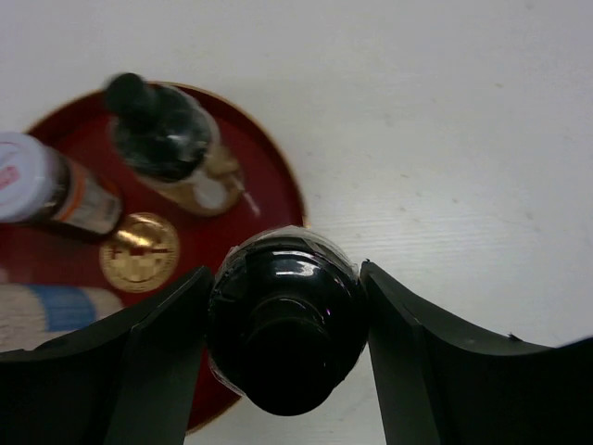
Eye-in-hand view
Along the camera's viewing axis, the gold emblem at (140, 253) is 12 inches out.
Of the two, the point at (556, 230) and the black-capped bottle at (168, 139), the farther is the point at (556, 230).
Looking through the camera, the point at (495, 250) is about 12 inches away.
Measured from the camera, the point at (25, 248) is 13 inches away.
